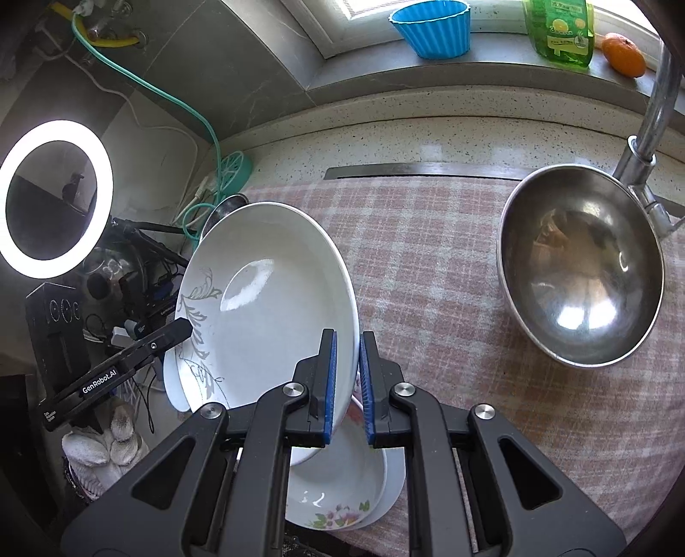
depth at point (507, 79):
225mm
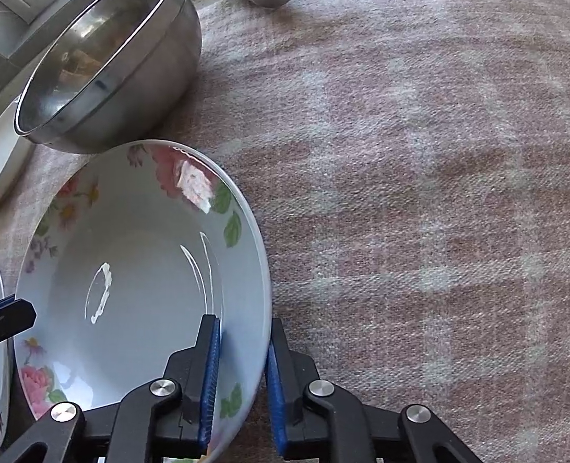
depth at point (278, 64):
184mm
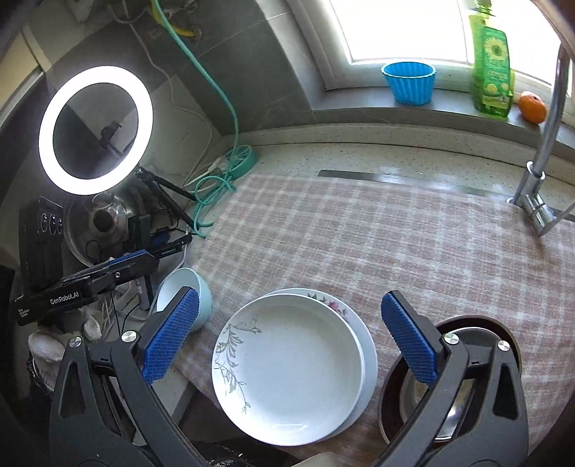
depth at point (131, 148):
359mm
